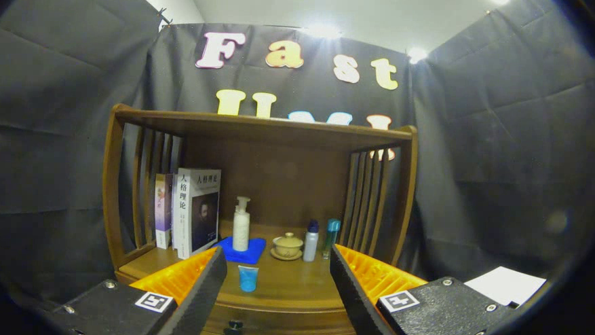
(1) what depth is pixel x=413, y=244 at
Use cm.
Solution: 110.2 centimetres
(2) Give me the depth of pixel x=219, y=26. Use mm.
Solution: 1110 millimetres
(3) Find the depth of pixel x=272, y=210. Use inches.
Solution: 26.3 inches
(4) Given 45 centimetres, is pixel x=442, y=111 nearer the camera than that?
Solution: no
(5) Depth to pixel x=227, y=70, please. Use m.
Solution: 1.092 metres
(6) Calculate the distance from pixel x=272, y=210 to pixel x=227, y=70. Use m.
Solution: 0.937 metres
